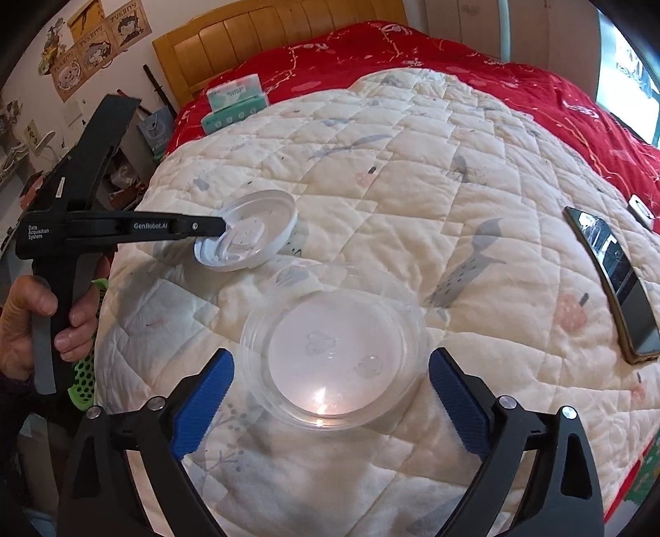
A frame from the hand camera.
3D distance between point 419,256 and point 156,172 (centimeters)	54
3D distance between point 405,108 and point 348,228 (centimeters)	31
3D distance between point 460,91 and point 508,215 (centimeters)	46
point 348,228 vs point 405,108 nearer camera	point 348,228
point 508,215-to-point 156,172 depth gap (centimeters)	25
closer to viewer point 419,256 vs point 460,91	point 419,256
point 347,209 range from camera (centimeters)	21
